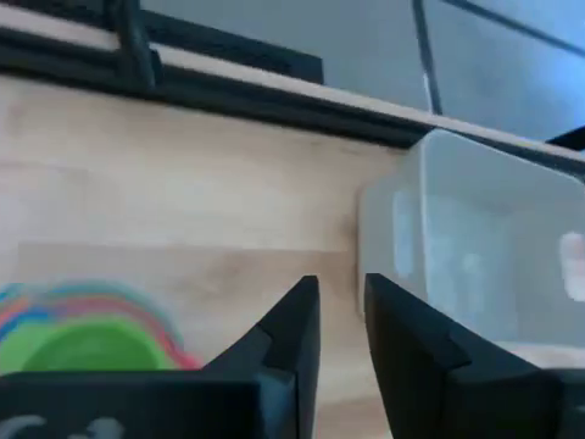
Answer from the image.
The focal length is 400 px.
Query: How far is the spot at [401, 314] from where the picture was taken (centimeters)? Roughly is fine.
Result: 8 cm
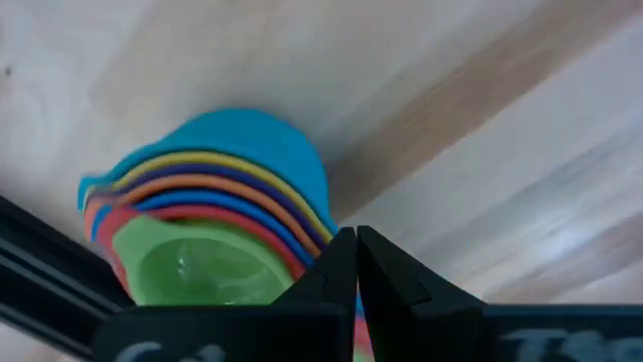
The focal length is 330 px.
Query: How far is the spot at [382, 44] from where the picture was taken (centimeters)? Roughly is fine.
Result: 15 cm
